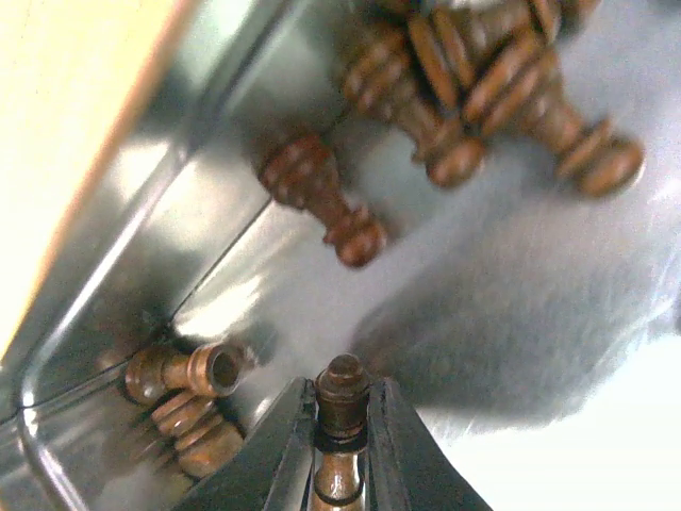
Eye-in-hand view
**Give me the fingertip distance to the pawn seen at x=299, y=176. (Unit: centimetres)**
5.1

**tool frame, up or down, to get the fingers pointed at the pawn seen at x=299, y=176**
up

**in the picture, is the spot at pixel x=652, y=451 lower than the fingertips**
yes

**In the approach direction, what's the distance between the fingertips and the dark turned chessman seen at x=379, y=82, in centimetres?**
0.6

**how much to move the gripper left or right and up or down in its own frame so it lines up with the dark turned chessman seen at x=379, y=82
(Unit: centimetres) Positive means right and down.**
0.5, -6.6

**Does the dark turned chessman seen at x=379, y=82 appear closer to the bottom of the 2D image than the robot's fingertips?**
no

